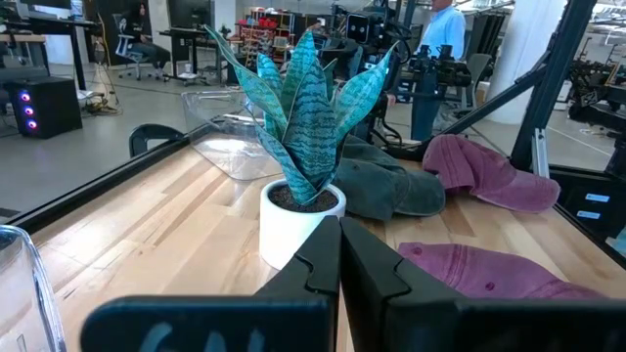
hey, is the small white pot at (288, 226) to the right of the gripper right now? Answer yes or no.
No.
Looking at the picture, is the small white pot at (288, 226) down or up from the plant? Just say which.
Down.
Tell me: right or left, which direction moves the gripper away from the plant?
Right.
